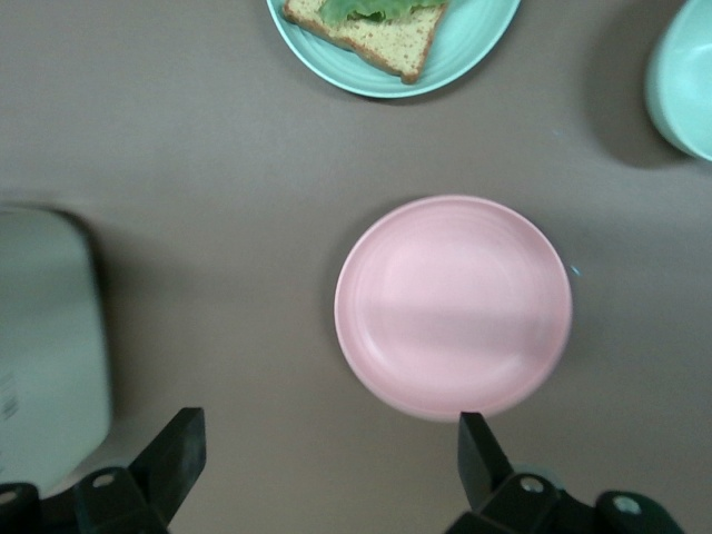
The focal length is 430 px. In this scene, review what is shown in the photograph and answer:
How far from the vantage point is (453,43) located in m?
0.34

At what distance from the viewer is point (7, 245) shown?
1.056 ft

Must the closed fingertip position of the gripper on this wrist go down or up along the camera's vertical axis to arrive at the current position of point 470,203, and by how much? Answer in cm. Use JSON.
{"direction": "up", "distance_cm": 12.0}

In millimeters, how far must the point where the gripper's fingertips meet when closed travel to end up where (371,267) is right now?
231

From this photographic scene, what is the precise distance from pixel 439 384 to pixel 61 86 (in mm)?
434

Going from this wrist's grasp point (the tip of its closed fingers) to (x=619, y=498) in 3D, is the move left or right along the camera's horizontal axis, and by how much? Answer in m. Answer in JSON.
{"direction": "right", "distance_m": 0.071}

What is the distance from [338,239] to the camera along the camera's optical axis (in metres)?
0.39

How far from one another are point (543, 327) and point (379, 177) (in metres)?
0.20

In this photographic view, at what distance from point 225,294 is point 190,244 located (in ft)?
0.18

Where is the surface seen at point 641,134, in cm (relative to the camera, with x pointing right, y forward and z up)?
(22.9, 34.8, 11.2)

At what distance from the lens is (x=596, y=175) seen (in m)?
0.36

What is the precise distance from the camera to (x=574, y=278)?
37.8 cm

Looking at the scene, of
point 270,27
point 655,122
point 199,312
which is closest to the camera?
point 655,122

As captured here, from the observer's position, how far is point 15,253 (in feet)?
1.06

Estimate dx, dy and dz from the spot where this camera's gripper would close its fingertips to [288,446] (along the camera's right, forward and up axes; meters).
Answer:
(-0.062, 0.273, -0.116)

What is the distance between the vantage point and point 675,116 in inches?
12.94

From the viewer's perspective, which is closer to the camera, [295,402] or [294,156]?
[294,156]

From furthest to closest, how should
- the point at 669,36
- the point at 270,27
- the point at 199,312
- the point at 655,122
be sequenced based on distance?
the point at 199,312 > the point at 270,27 > the point at 655,122 > the point at 669,36

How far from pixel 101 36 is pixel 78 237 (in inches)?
6.92

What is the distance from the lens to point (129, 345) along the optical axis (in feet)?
1.40

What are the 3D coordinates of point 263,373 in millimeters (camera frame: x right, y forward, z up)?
(-95, 422, -99)

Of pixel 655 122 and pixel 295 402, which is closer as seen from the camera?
pixel 655 122

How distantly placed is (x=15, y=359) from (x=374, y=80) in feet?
1.14

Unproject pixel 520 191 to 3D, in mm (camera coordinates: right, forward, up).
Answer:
(137, 366, 68)

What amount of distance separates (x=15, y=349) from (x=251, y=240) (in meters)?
0.20

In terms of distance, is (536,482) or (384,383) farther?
(384,383)

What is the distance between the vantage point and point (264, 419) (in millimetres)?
433
